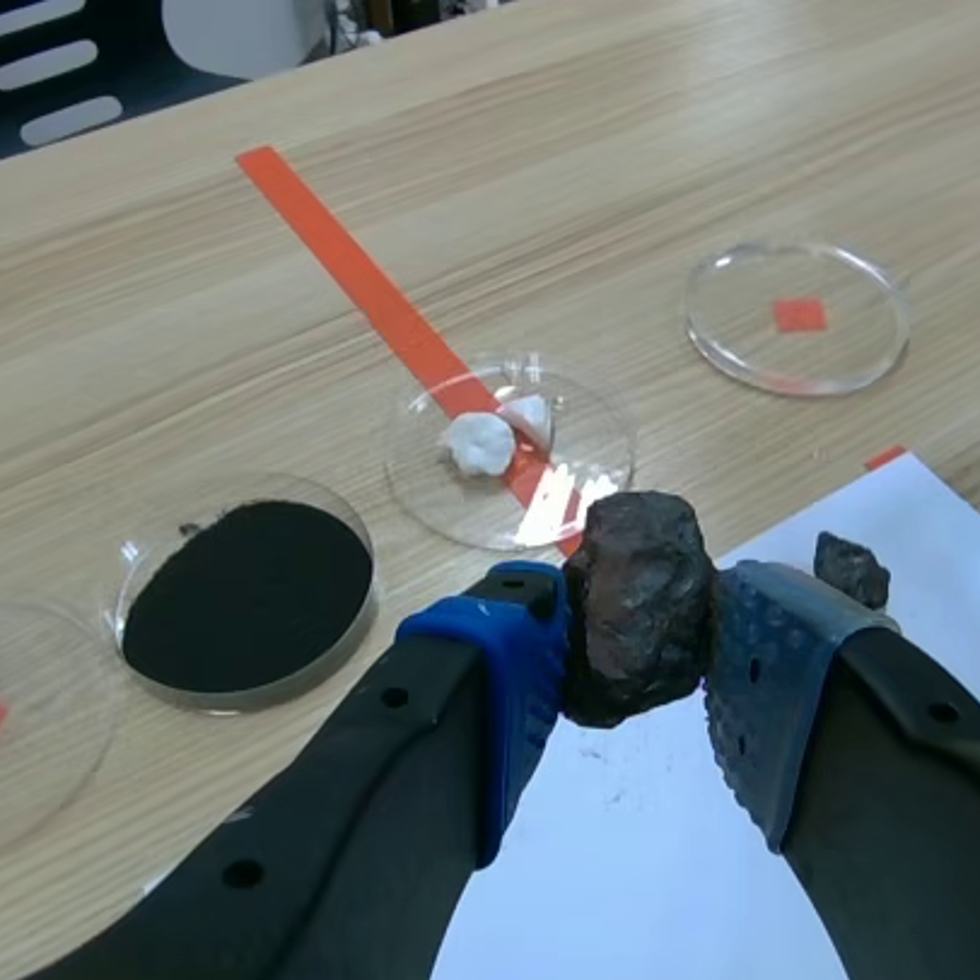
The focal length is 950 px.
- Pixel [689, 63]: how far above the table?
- 0 mm
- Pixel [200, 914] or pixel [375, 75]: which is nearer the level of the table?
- Pixel [375, 75]
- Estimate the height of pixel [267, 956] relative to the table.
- 179 mm
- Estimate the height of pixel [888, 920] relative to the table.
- 147 mm
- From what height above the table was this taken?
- 251 mm
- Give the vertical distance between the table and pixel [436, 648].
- 155 mm
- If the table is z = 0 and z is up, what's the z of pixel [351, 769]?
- 167 mm
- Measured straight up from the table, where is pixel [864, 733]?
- 156 mm
